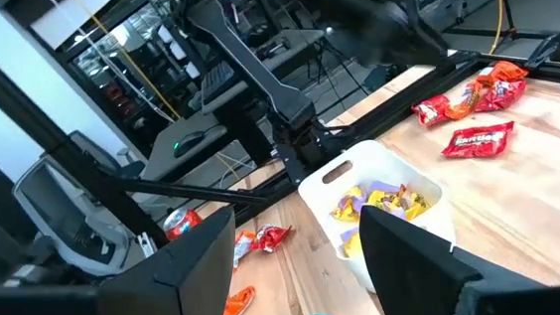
How far is it from the surface at (25, 22) over to the surface at (334, 238)?
[a] 361.2 centimeters
[b] 230.0 centimeters
[c] 93.3 centimeters
[d] 146.5 centimeters
Answer: a
Less than 20 centimeters from the camera: is that where the surface at (496, 187) is?
[a] No
[b] Yes
Answer: a
Tell me the distance between the camera and the surface at (334, 238).
[a] 89.3 centimeters
[b] 40.9 centimeters
[c] 60.4 centimeters
[d] 132.0 centimeters
Answer: b
What's the z-distance of the surface at (171, 197) from the camera?
[a] 61.8 centimeters
[b] 237.2 centimeters
[c] 121.1 centimeters
[d] 31.6 centimeters
Answer: a
The surface at (496, 187) and the surface at (489, 147): distance?
[a] 7.2 centimeters
[b] 11.9 centimeters
Answer: a
How much distance separates the camera from the surface at (489, 147)?
[a] 400.5 centimeters
[b] 194.5 centimeters
[c] 45.8 centimeters
[d] 94.4 centimeters
Answer: c
Tell me how far into the scene the surface at (230, 162) sits, measured from the camera.
[a] 3362.0 centimeters
[b] 707.3 centimeters
[c] 1542.0 centimeters
[d] 324.4 centimeters
Answer: d
